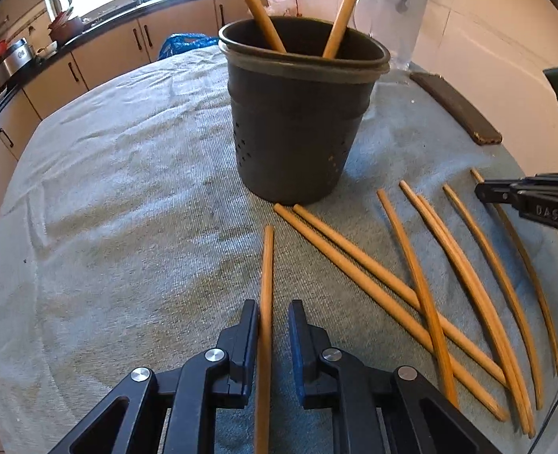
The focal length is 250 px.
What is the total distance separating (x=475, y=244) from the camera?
14.9cm

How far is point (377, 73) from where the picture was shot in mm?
85

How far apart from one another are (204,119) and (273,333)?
7.60 inches

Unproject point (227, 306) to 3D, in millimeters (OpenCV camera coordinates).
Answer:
(-28, 43, 126)

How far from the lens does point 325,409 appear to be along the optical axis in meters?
0.10

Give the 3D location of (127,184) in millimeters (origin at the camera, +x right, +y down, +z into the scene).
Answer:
(-122, -36, 168)

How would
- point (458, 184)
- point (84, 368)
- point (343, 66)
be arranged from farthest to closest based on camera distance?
point (458, 184), point (84, 368), point (343, 66)

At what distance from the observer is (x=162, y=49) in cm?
57.1

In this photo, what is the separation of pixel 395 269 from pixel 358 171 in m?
0.08

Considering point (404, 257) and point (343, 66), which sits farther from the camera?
point (404, 257)

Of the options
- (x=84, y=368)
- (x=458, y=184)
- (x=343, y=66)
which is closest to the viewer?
(x=343, y=66)

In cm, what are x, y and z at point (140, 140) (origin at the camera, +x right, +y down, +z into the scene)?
(-13.0, -8.4, 19.5)

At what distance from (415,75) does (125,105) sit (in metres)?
0.42

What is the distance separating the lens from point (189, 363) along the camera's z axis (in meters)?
0.07

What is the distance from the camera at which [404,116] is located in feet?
0.74

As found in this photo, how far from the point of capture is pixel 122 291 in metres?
0.13

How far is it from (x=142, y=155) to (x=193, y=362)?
0.18 meters

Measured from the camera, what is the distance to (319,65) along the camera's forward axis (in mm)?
76

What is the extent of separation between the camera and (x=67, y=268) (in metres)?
0.13

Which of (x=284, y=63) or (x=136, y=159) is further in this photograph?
(x=136, y=159)

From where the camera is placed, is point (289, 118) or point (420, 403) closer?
point (420, 403)

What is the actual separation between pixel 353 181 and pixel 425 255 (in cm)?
7.4

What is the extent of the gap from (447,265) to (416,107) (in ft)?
0.68
